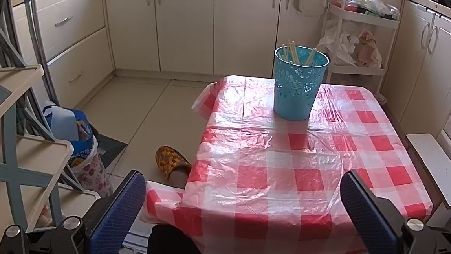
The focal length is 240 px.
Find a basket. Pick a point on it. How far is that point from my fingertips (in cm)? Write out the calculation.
Where the fingertips would meet: at (240, 167), depth: about 13.1 cm
Basket: at (296, 84), depth: about 54.0 cm
Ahead = object depth - fingertip depth = 54.0 - 13.1 = 40.9 cm
Right of the fingertips: about 12.6 cm
Down from the fingertips: about -8.1 cm
Straight-line distance = sqrt(ahead^2 + right^2 + down^2) = sqrt(40.9^2 + 12.6^2 + (-8.1)^2) = 43.6 cm
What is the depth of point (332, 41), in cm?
109.9
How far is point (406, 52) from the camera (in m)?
1.105
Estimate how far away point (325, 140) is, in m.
0.546
